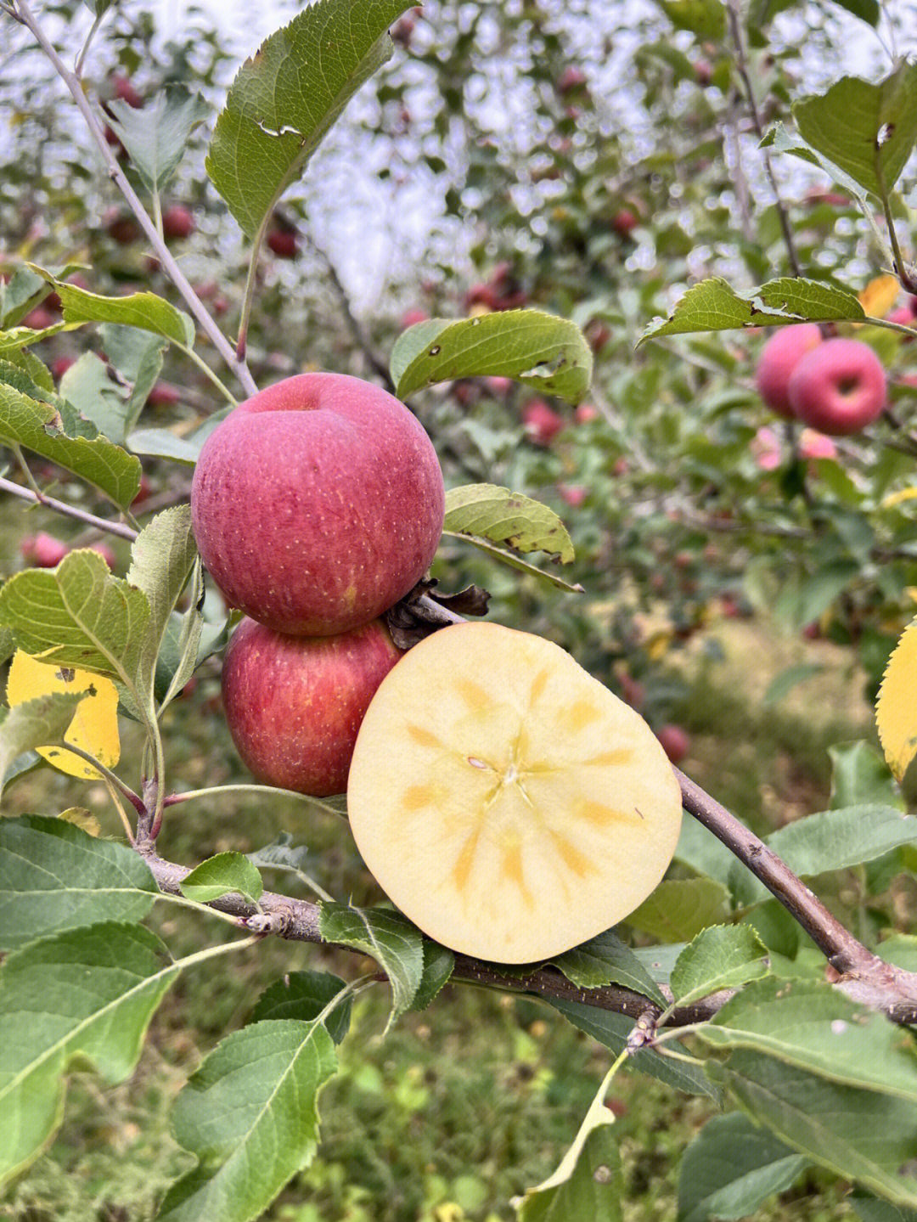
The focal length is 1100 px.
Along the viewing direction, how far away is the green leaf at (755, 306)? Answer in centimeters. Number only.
33.7
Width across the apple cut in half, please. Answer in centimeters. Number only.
8.9
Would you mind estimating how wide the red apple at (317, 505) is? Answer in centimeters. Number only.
7.7
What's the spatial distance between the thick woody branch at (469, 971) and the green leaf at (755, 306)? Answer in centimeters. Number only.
21.8
